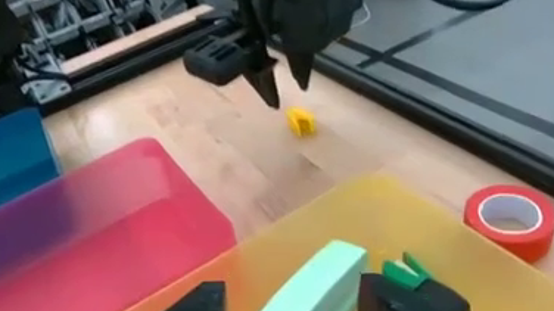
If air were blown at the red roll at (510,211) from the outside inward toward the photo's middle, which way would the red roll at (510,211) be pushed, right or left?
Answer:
Left
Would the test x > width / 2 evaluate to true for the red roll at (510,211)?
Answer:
Yes
